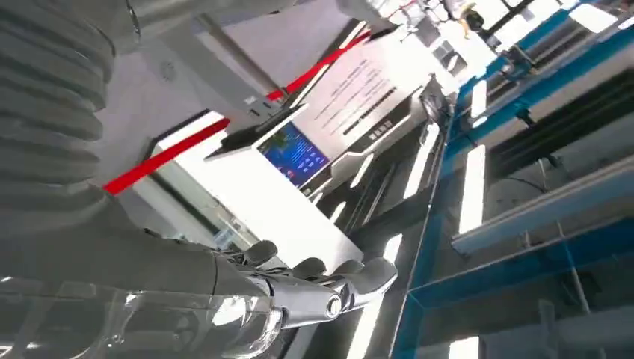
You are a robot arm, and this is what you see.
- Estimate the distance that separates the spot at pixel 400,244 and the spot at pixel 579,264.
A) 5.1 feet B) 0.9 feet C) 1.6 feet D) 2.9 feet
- A
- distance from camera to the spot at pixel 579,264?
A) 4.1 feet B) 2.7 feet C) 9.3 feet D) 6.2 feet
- D
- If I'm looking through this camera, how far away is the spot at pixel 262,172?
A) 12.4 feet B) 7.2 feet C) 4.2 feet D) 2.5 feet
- A
